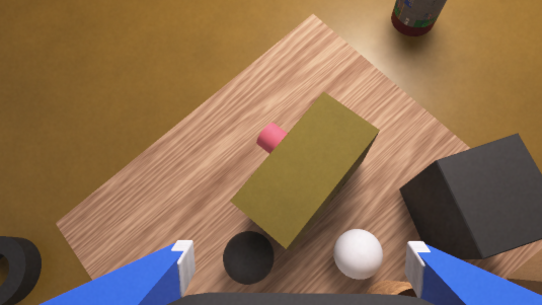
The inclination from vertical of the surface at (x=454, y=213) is 0°.
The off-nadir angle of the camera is 18°.
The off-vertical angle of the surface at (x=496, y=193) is 90°.
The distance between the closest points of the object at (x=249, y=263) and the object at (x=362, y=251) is 5 centimeters.
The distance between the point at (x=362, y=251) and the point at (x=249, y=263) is 9 centimeters.
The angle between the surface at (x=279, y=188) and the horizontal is 0°.
